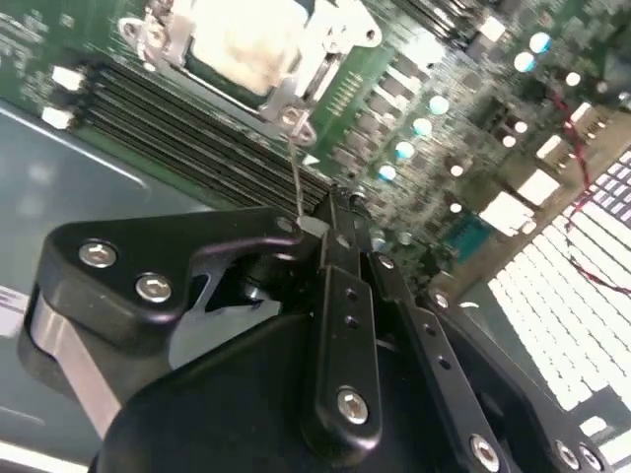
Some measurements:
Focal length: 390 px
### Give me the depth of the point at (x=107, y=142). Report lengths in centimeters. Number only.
20.1

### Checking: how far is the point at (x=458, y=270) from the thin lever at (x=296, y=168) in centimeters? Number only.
11.0

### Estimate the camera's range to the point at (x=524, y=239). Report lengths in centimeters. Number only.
19.5

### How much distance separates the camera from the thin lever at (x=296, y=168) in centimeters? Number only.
20.9

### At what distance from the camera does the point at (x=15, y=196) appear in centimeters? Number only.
21.0

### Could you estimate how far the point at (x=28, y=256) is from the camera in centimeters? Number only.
24.1

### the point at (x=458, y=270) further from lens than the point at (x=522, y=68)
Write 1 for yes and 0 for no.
1

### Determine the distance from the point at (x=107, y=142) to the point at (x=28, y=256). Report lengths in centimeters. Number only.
10.3

